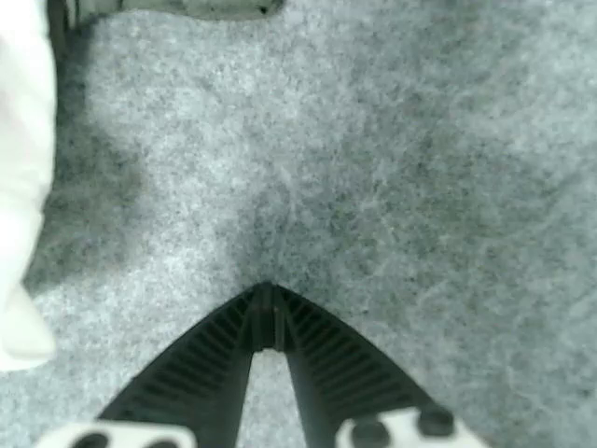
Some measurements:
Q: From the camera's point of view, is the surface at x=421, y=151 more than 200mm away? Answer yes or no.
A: no
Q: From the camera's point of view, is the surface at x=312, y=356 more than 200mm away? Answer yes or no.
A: no
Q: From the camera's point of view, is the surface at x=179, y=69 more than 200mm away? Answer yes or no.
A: no
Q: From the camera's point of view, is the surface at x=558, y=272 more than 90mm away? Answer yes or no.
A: yes
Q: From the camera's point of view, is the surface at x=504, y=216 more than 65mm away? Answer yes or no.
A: yes
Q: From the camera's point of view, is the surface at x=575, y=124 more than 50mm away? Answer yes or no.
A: yes
